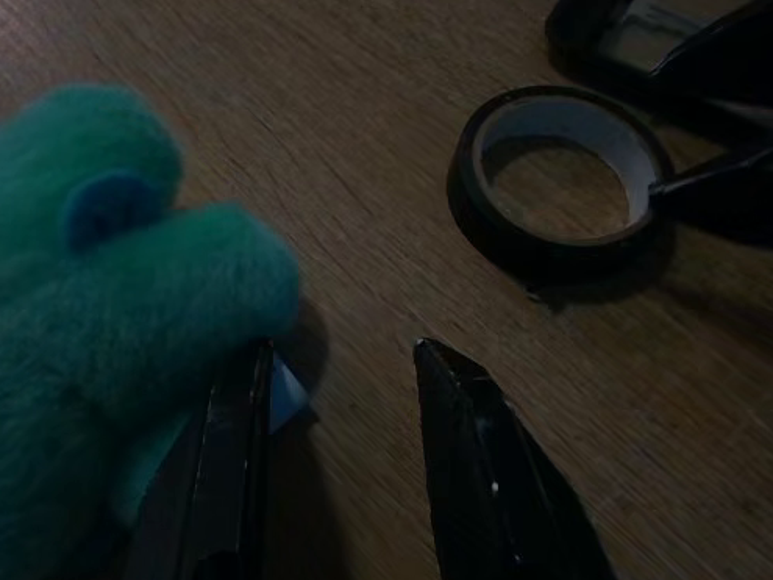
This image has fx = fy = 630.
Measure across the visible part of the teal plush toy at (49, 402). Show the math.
Physical size ~ 7.7 cm
Opposite edges: (49, 94), (49, 576)
Size in pixels = 576 - 94 = 482 px
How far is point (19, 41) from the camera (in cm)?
16.6
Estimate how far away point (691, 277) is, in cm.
13.8
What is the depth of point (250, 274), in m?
0.10
